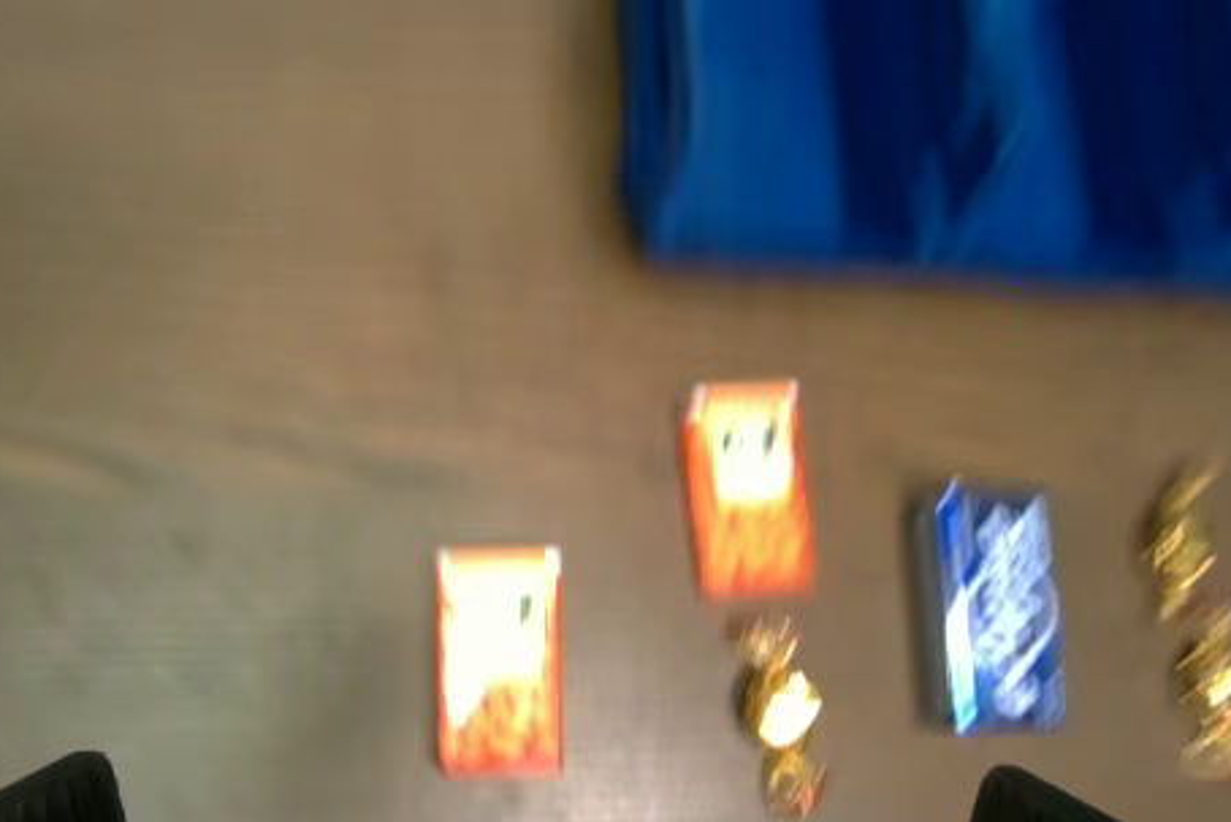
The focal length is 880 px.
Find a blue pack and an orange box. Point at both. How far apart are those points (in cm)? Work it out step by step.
Blue pack: at (993, 614), depth ~ 28.4 cm
Orange box: at (500, 584), depth ~ 28.2 cm
Difference in the image plane ~ 16.1 cm
Depth difference = 28.4 - 28.2 = 0.2 cm
Straight-line distance = sqrt(difference in the image plane**2 + depth difference**2) = sqrt(16.1**2 + 0.2**2) = 16.1 cm
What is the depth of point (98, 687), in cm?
25.8
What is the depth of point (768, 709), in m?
0.286
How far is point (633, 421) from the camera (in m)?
0.304
